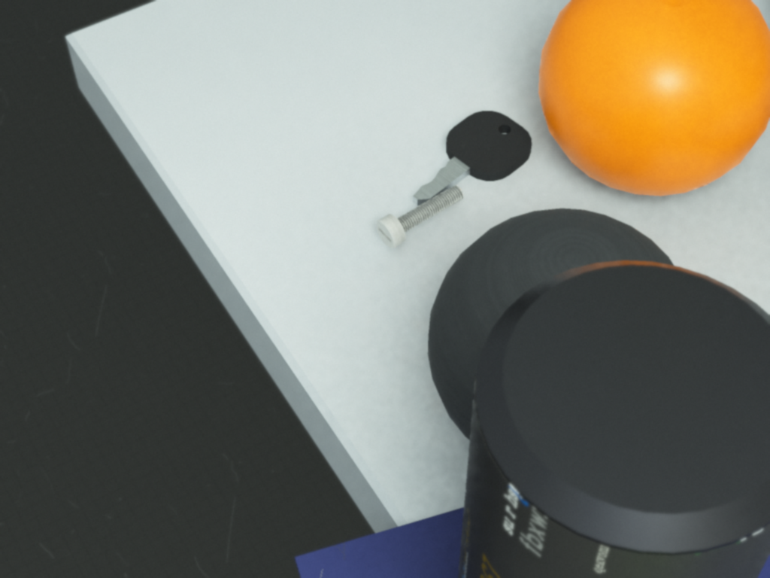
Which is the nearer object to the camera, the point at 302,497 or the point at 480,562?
the point at 480,562

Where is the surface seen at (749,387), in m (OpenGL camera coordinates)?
(0.055, -0.015, -0.199)

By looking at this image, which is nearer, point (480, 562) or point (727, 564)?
point (727, 564)

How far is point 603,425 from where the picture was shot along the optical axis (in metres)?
0.195

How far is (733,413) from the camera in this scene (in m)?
0.197

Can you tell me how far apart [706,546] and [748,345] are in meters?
0.034

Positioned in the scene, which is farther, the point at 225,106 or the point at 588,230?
the point at 225,106

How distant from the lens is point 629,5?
0.362 metres

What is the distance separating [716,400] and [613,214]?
0.671 feet

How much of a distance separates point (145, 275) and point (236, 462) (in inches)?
8.43

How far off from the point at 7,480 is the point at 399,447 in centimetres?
77.9

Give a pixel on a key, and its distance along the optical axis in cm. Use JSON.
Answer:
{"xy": [480, 152], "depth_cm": 40.8}

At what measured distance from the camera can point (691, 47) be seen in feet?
1.163

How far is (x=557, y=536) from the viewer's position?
0.194m

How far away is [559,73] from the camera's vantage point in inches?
14.62

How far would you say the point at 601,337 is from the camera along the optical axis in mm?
205

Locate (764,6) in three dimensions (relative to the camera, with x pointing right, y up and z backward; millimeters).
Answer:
(131, 97, -453)

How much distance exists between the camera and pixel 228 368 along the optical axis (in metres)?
1.120
